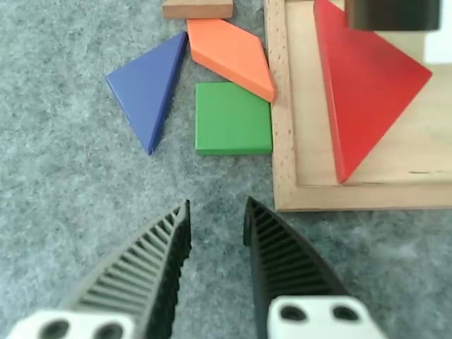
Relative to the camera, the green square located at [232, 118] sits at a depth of 14 cm.
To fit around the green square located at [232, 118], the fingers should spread 3 cm.
